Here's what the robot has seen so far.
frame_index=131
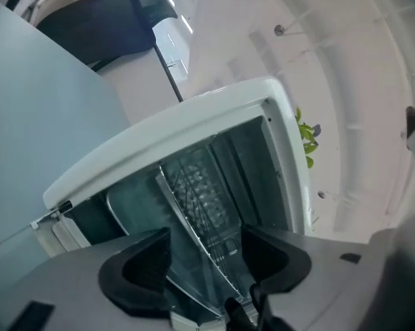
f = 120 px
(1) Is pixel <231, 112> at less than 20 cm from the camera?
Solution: yes
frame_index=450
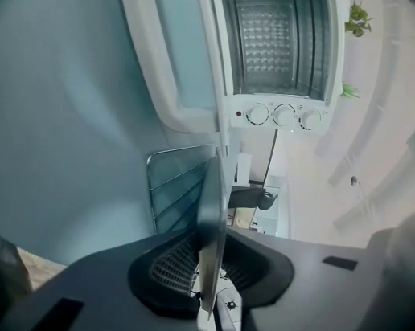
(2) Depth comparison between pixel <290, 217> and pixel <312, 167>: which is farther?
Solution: pixel <312, 167>
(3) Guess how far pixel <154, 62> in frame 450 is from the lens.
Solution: 6.2 cm
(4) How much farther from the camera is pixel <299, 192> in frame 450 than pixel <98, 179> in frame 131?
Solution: 305.6 cm
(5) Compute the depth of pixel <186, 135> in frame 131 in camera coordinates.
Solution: 7.9 cm
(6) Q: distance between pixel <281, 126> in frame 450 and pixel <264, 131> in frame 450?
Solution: 58.3 cm
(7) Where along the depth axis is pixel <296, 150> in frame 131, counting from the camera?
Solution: 9.0 cm
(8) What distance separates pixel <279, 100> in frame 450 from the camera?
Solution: 22.4 cm
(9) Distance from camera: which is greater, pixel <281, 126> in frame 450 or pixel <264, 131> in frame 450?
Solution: pixel <264, 131> in frame 450
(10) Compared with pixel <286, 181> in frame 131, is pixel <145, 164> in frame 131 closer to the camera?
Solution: yes
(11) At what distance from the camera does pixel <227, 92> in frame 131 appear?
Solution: 7.5 cm
